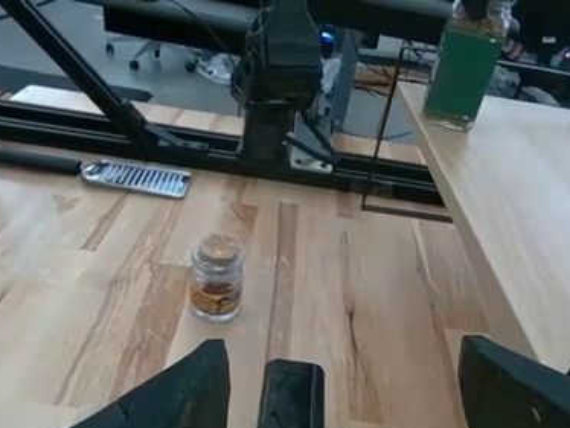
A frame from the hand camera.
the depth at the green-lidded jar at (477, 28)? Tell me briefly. About 35.8 centimetres.
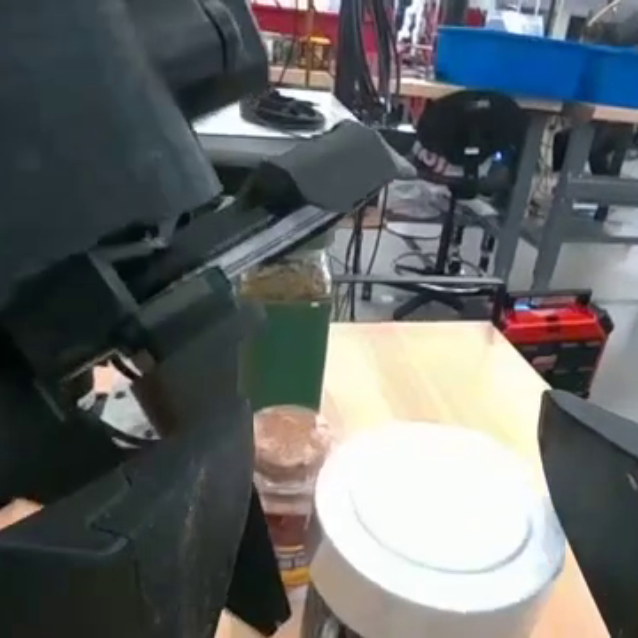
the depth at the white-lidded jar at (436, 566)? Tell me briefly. About 8.8 centimetres.
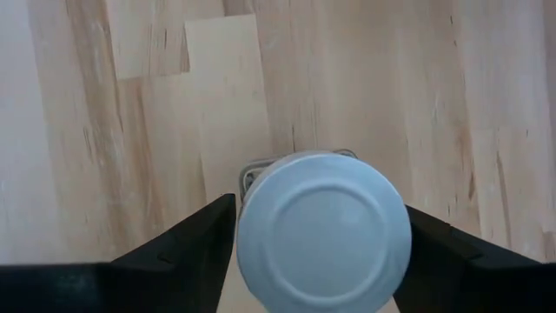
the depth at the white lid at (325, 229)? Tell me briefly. About 7.0 centimetres.
